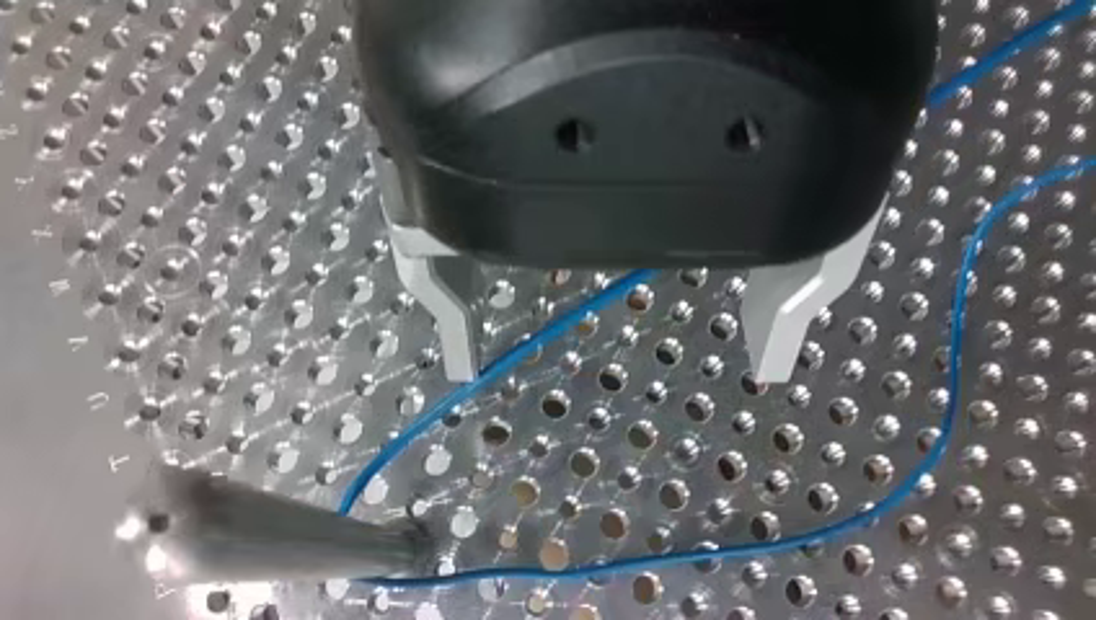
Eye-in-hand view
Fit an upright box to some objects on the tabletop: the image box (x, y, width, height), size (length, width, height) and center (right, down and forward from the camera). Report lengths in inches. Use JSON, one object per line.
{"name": "metal cylinder", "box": [116, 465, 311, 119], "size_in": [0.5, 0.5, 6.2], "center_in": [-1.5, 1.8, 6.0]}

